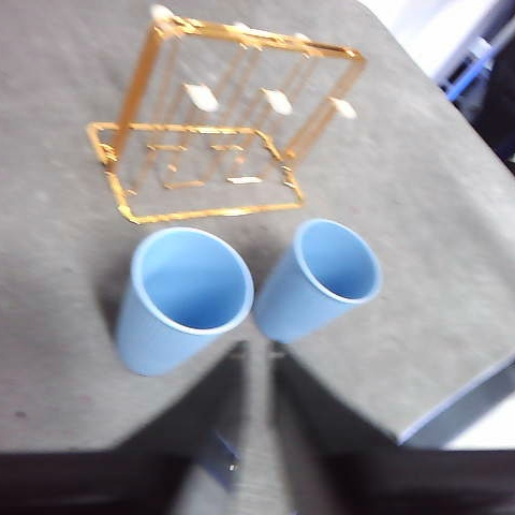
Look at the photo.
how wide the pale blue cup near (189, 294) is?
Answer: About 10.6 cm.
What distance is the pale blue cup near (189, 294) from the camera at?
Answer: About 39.1 cm.
